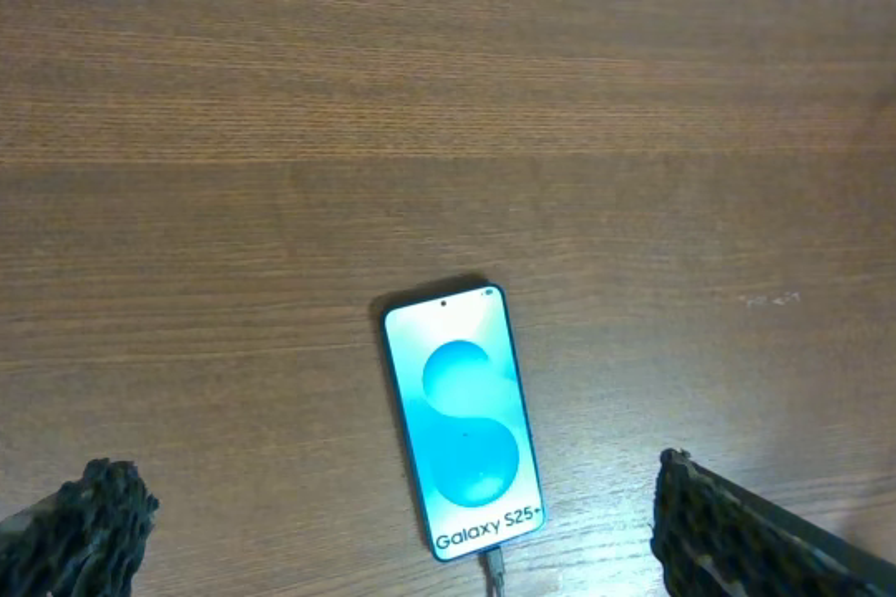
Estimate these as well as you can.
How far forward must the end effector still travel before its fingertips draw even with the phone seen at [448, 339]?
roughly 7.8 in

To center the gripper on the phone seen at [448, 339], go left or right?
right

